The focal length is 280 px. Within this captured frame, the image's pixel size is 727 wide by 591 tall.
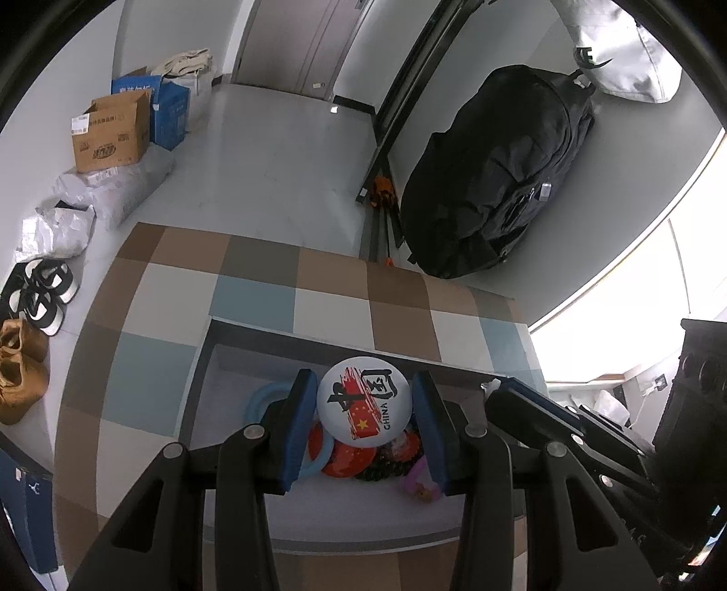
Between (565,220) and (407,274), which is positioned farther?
(565,220)

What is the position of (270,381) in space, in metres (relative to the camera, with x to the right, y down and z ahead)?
(-0.058, 0.045, 0.167)

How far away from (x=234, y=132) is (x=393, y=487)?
1532 millimetres

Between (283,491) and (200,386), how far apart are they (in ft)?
0.26

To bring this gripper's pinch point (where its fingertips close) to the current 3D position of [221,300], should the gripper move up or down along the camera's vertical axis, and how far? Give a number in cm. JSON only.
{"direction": "up", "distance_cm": 4.2}

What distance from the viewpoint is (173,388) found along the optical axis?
0.14 m

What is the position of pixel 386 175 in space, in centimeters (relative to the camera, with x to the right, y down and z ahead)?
(10.6, -59.9, 114.4)

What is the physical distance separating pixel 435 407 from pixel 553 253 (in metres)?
0.43

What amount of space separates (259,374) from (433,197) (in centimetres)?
43.0

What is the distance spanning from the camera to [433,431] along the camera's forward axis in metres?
0.08

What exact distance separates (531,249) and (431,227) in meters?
0.19

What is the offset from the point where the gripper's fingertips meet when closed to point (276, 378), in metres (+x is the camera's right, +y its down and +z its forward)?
(-0.054, 0.008, 0.036)

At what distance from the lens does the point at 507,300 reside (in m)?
0.33

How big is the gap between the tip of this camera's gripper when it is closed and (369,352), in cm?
1.7

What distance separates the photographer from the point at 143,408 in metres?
0.12

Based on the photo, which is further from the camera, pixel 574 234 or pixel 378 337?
pixel 574 234

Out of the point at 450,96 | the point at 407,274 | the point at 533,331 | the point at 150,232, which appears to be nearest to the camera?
the point at 150,232

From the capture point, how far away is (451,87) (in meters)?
0.76

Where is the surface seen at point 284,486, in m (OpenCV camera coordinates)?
(-0.021, 0.048, 0.063)

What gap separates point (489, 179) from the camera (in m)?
0.36

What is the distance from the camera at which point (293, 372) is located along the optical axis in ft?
0.52

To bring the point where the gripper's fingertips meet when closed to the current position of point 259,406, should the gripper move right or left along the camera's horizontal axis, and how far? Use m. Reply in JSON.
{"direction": "left", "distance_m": 0.061}

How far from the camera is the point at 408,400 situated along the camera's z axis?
11.0cm

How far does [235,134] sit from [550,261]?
55.70 inches

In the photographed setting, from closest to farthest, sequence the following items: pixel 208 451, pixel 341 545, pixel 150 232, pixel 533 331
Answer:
pixel 208 451, pixel 341 545, pixel 150 232, pixel 533 331

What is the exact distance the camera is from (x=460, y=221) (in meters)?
0.43

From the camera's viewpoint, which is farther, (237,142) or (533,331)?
(237,142)
